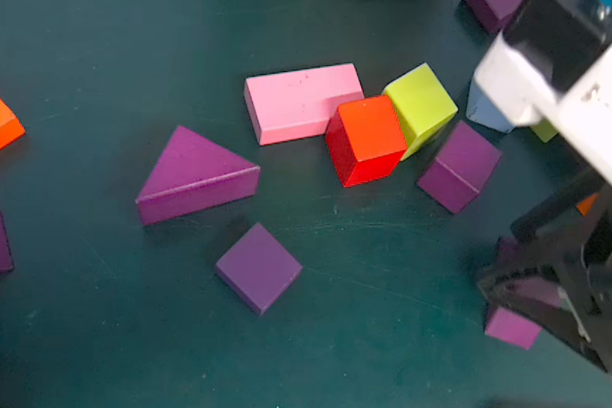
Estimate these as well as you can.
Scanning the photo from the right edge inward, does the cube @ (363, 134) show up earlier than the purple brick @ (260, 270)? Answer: yes
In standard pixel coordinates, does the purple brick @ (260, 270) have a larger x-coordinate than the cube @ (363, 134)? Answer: no
